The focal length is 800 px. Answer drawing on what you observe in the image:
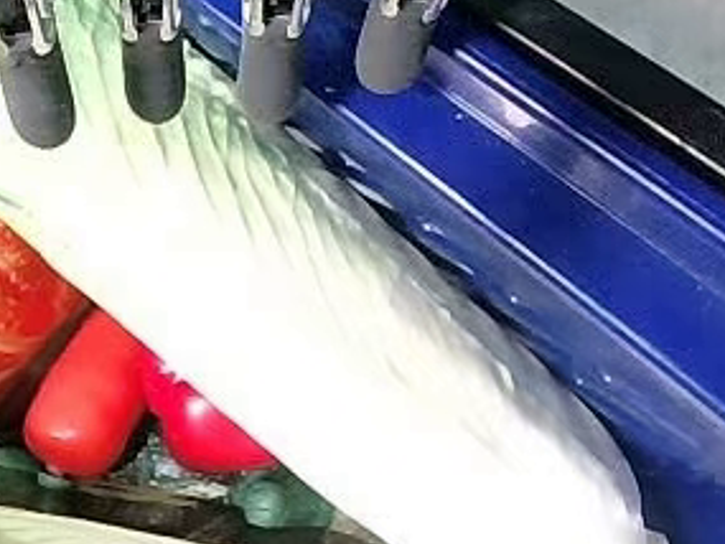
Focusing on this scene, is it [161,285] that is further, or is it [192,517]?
[192,517]

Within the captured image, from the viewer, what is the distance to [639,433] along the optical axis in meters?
0.235

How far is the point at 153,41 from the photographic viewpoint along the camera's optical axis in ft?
0.495

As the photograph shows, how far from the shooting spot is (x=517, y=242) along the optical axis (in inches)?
8.14

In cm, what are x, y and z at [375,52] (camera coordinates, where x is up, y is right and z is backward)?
(4.3, 0.2, -16.3)

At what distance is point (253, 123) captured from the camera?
19.9 cm

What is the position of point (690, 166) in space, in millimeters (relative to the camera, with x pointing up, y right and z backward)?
(20, 62, -175)

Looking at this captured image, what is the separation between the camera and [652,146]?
176 millimetres

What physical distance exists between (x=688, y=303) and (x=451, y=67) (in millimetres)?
71

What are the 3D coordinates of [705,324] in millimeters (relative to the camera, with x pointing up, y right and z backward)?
(-11, 71, -188)

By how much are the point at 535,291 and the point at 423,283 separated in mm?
27

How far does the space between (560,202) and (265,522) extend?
0.179 metres

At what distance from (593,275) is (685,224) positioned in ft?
0.081

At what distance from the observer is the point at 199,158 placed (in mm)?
197

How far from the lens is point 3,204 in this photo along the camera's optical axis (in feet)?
0.663

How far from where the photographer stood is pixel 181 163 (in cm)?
19.5

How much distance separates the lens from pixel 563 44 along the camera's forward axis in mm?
176

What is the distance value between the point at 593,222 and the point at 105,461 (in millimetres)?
194

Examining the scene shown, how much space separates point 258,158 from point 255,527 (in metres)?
0.166

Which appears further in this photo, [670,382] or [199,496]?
[199,496]

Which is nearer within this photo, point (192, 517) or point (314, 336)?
point (314, 336)
